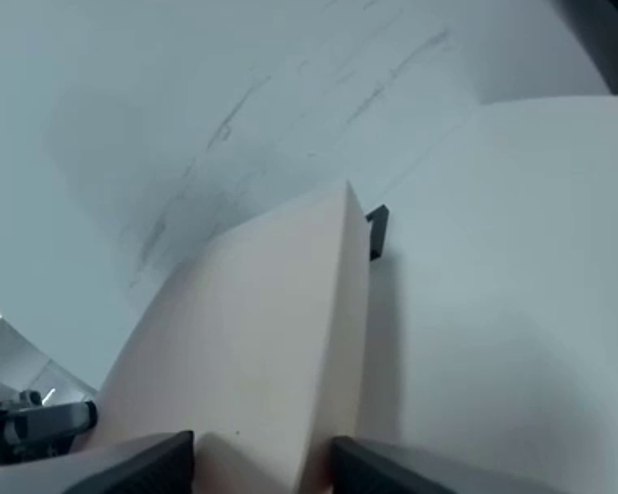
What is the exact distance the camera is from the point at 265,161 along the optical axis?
1.429 feet

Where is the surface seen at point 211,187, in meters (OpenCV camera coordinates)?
(-0.176, -0.118, 0.441)

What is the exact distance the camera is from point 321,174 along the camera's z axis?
0.449 m

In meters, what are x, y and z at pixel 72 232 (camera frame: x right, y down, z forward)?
(-0.546, -0.072, 0.429)

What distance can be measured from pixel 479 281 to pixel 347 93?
0.367m

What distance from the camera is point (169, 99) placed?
38.7cm

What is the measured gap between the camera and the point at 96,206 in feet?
1.386

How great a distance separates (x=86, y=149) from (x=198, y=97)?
260 mm

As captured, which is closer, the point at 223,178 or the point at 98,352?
the point at 223,178

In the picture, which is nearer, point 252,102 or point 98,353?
point 252,102

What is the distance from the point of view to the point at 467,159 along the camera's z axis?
33.6cm

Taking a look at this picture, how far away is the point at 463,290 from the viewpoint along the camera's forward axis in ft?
0.636

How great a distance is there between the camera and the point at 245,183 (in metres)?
0.445

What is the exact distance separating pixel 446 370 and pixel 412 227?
0.668 ft

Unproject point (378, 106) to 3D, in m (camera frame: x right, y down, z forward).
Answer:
(0.123, -0.245, 0.419)

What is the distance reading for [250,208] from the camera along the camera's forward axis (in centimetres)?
45.9

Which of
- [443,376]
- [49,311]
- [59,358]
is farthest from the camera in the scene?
[59,358]

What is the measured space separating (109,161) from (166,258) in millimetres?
237

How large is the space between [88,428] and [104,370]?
0.714 meters

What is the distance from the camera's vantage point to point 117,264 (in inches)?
18.33

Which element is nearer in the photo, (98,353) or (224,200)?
(224,200)

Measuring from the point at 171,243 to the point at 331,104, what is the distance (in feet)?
1.314

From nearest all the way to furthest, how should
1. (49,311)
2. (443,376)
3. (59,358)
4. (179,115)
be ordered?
(443,376) < (179,115) < (49,311) < (59,358)
